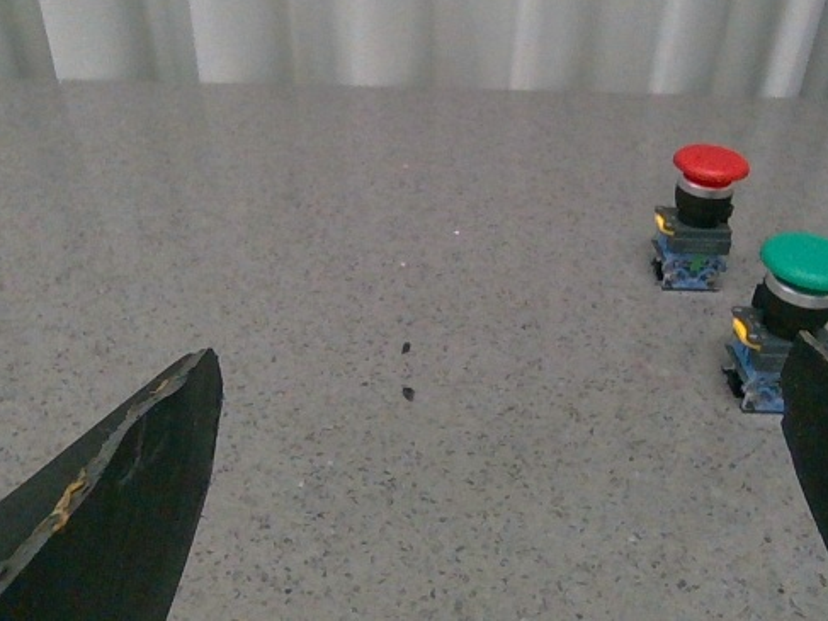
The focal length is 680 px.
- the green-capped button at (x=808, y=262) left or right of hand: right
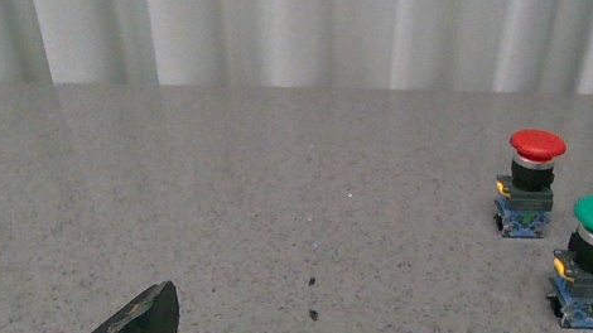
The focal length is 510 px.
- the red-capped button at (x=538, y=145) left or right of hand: right
